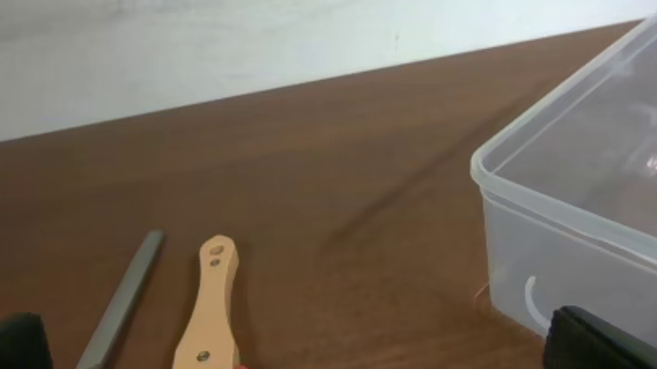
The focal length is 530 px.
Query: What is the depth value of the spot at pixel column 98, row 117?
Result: 61.7 cm
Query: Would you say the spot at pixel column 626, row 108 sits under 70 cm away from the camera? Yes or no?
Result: yes
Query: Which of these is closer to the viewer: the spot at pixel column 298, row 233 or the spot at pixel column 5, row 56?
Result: the spot at pixel column 298, row 233
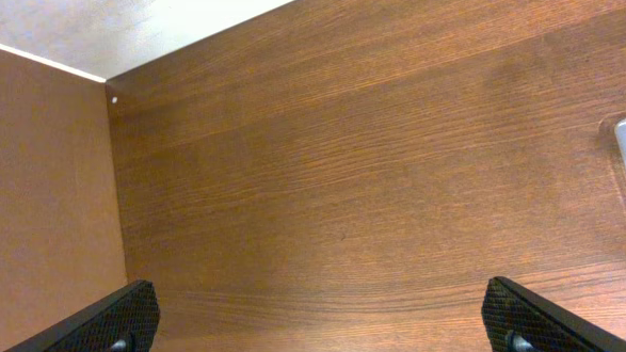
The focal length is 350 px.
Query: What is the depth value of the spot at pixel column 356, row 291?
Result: 41.6 cm
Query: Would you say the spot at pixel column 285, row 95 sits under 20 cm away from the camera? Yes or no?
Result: no
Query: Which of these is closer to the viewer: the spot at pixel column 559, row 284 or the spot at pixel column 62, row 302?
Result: the spot at pixel column 559, row 284
